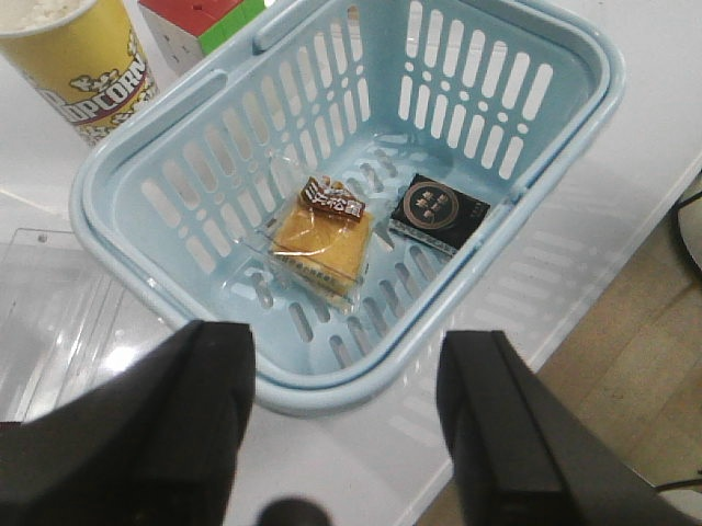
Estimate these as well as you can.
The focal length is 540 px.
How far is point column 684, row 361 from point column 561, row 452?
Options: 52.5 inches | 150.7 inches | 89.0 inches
52.5 inches
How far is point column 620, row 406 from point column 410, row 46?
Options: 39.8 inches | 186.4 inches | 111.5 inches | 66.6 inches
39.8 inches
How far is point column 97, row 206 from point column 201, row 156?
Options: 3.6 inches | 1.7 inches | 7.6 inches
3.6 inches
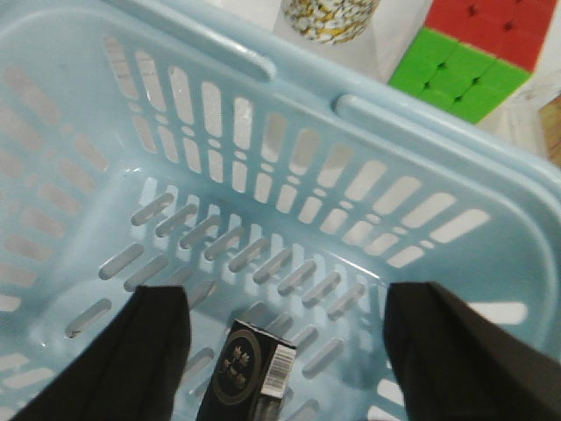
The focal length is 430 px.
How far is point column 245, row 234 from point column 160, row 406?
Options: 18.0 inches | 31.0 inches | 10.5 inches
10.5 inches
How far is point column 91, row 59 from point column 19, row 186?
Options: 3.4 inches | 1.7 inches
3.4 inches
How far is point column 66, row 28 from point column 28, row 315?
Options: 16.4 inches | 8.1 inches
8.1 inches
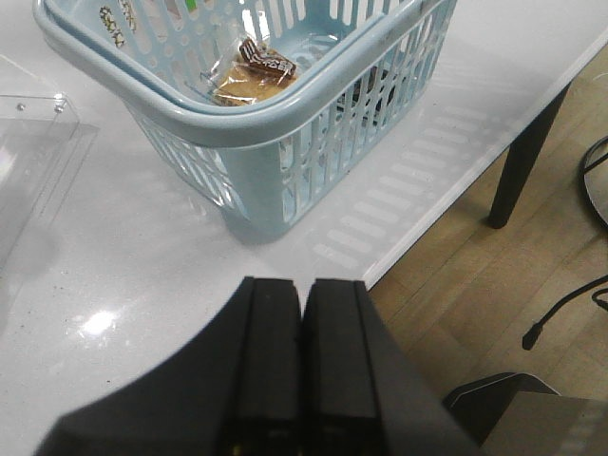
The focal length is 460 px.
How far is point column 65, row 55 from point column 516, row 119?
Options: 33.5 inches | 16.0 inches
16.0 inches
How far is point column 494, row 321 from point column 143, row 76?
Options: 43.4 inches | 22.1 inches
43.4 inches
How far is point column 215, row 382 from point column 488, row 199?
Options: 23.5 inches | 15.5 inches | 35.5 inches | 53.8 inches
53.8 inches
